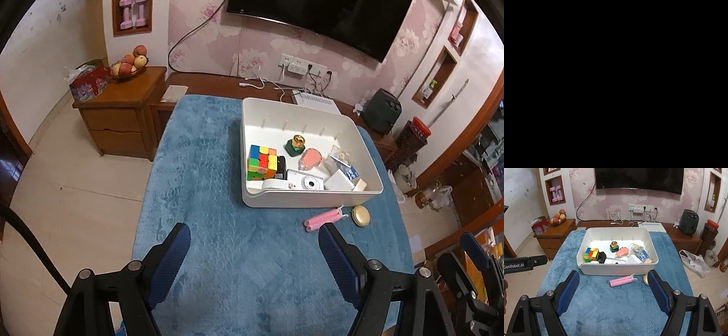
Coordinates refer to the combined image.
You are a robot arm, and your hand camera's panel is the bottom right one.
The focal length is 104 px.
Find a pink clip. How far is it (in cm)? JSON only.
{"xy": [621, 281], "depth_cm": 36.9}
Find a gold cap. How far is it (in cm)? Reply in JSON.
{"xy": [614, 243], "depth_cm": 50.9}
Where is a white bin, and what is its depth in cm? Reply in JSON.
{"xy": [617, 269], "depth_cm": 37.6}
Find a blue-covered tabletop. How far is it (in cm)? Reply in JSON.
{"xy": [612, 318], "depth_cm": 27.7}
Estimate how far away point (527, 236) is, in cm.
176.0
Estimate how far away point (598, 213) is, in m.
1.38
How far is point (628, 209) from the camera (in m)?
1.31
